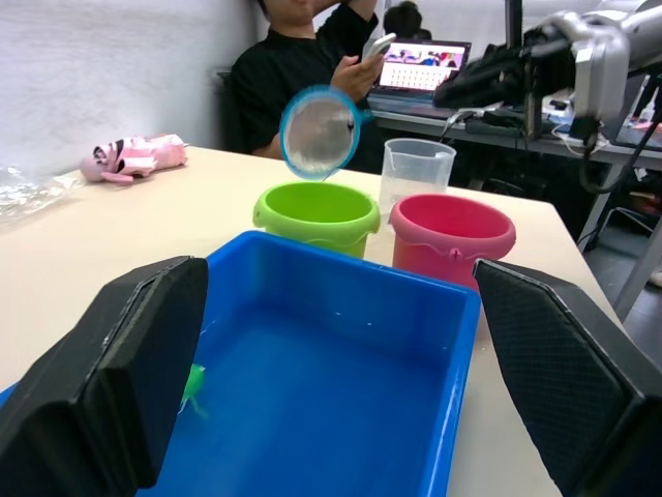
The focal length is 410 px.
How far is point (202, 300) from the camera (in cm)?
9.7
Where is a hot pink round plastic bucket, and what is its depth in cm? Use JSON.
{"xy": [445, 220], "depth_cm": 41.3}
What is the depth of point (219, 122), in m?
1.074
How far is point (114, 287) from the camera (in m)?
0.073
